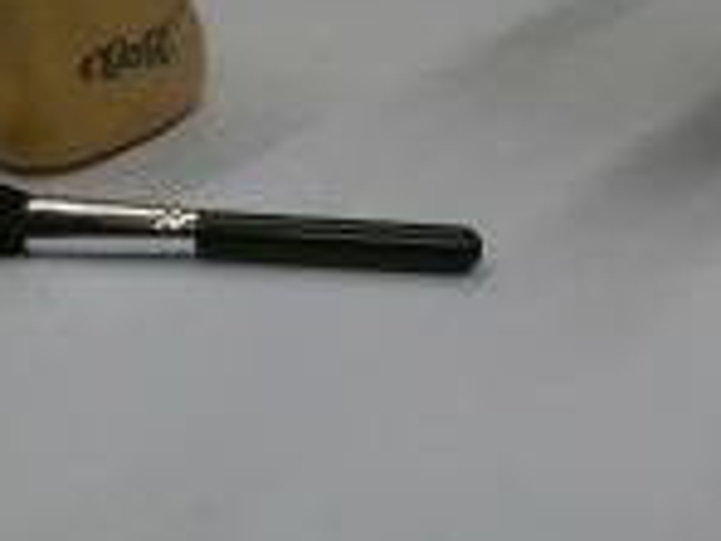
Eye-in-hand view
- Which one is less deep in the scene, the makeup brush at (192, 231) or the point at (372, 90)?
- the makeup brush at (192, 231)
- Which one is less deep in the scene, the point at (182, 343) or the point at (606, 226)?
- the point at (182, 343)
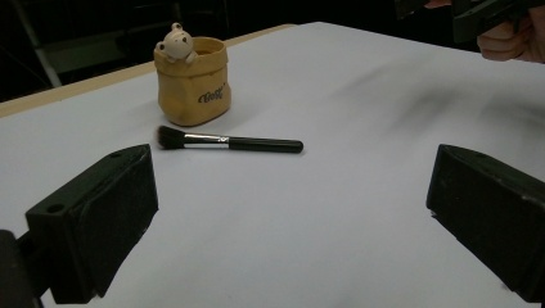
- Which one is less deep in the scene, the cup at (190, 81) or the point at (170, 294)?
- the point at (170, 294)
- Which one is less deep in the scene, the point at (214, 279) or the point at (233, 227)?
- the point at (214, 279)
